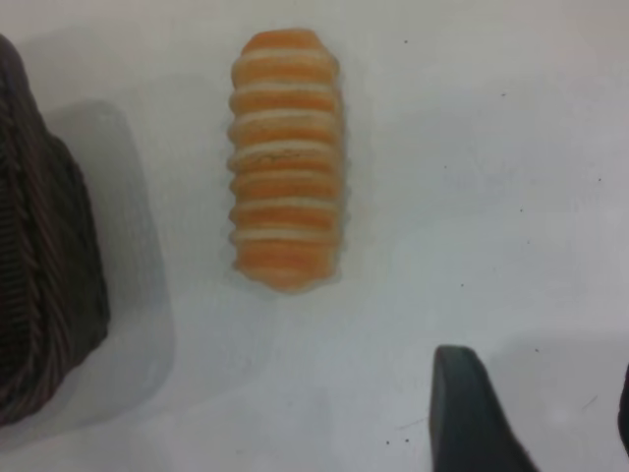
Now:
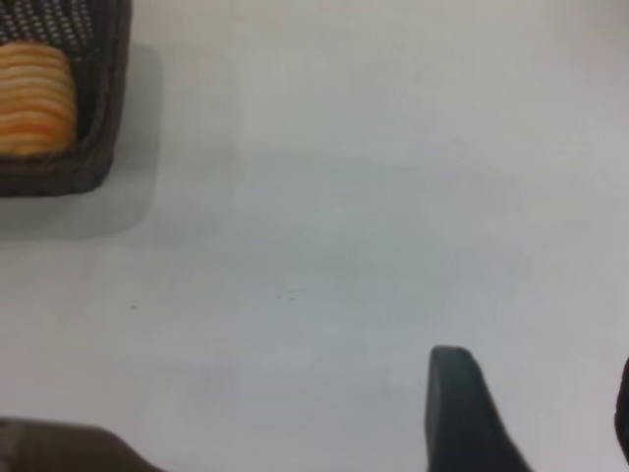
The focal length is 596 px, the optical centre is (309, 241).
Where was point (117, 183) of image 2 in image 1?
[124, 324]
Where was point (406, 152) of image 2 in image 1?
[507, 145]
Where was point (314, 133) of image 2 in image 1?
[359, 160]
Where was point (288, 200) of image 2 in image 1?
[353, 280]
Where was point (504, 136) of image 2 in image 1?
out of view
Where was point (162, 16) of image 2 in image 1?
[107, 52]
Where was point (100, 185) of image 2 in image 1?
[105, 334]
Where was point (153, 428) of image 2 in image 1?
out of view
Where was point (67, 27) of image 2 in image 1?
out of view
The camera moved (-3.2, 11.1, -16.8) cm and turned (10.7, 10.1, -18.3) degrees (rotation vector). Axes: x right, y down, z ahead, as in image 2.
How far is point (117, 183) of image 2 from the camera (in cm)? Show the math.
Match in image 1: (124, 324)
Lens distortion: small
Without the rotation = (124, 324) rotated by (-10.7, -10.1, 18.3) degrees = (-45, 362)
Parallax in y = 362 - 183 = 179 px
Pixels from centre = 362 - 241 = 121 px
Depth = (focal length × move down - pixels from centre × move ahead) / parallax = (596 × 11.1 - 121 × (-16.8)) / 179 = (6615.6 - (-2032.8)) / 179 = 8648.4 / 179 = 48.3 cm
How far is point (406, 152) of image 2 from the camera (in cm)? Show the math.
Match in image 1: (507, 145)
Lens distortion: small
Without the rotation = (507, 145) rotated by (-10.7, -10.1, 18.3) degrees = (398, 305)
Parallax in y = 305 - 152 = 153 px
Pixels from centre = 305 - 241 = 64 px
Depth = (focal length × move down - pixels from centre × move ahead) / parallax = (596 × 11.1 - 64 × (-16.8)) / 153 = (6615.6 - (-1075.2)) / 153 = 7690.8 / 153 = 50.3 cm
